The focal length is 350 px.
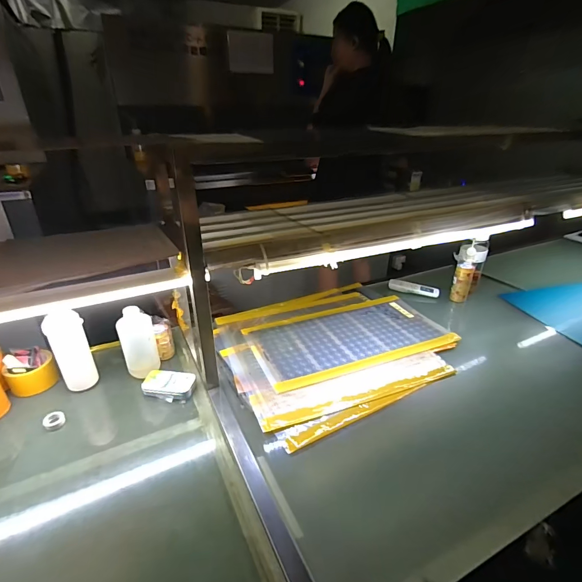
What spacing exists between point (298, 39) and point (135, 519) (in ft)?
7.805

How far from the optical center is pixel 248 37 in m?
1.982

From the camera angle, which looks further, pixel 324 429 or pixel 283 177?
pixel 283 177

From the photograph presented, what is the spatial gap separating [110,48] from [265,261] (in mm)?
1720

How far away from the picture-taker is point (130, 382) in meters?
0.814

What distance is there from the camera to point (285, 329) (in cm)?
97.3

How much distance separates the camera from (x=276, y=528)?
1.656 ft

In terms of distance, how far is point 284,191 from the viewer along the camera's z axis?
6.298 ft

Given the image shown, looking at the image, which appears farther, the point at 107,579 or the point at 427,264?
the point at 427,264

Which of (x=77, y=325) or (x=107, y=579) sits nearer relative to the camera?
(x=107, y=579)

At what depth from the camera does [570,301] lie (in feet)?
4.847

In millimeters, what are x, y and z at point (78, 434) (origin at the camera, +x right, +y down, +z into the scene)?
(-423, 286, 678)

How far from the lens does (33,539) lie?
480 millimetres

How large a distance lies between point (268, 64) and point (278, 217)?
163.4 cm

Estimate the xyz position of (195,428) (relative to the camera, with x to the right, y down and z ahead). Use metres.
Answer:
(-0.186, 0.268, 0.671)

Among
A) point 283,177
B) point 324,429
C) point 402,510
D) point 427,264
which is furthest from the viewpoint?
point 427,264

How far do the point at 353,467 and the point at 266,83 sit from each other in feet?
7.219

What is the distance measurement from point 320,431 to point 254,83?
2.113 meters

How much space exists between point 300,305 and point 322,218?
0.341m

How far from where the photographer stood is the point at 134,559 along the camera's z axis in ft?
1.523

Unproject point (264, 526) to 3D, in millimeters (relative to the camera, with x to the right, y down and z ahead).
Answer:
(-39, 348, 507)

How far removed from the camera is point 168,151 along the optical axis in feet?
1.824

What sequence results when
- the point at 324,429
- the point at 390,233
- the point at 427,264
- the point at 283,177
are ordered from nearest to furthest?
the point at 324,429
the point at 390,233
the point at 283,177
the point at 427,264
